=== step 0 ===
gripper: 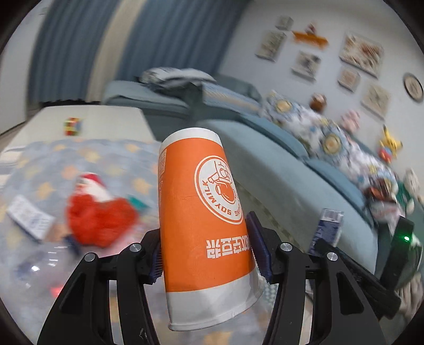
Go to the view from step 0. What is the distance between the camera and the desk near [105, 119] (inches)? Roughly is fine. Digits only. 25
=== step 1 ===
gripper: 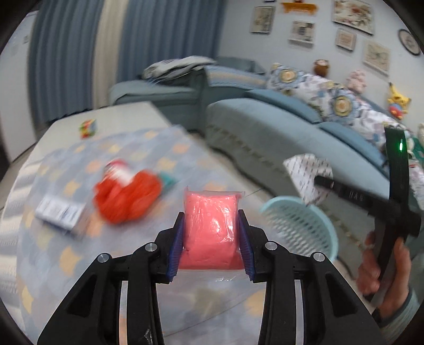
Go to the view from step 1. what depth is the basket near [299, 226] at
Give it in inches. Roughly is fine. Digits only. 20
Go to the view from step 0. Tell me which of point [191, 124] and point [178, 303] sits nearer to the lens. point [178, 303]
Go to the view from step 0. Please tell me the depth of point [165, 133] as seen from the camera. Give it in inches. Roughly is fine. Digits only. 52
